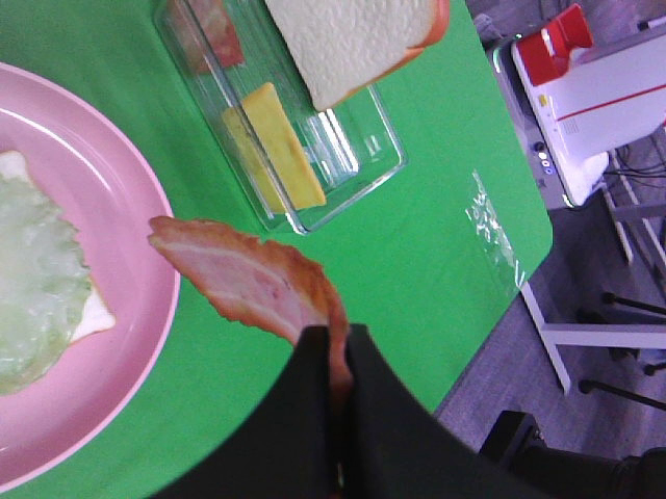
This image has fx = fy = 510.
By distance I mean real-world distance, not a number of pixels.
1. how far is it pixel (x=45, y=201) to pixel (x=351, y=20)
235mm.
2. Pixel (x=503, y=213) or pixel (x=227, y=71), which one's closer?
Pixel (x=227, y=71).
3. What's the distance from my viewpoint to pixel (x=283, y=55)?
416mm.
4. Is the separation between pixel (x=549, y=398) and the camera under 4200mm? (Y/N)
Y.
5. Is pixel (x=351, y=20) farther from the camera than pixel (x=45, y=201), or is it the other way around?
Pixel (x=351, y=20).
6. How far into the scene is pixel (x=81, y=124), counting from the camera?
286mm.
